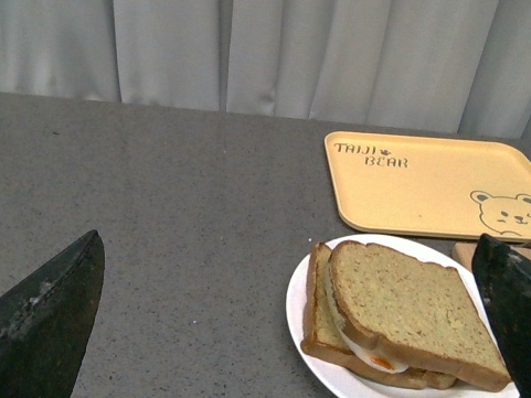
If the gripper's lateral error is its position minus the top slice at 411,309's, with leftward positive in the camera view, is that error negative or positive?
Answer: Positive
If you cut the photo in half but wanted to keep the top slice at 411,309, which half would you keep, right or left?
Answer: Right
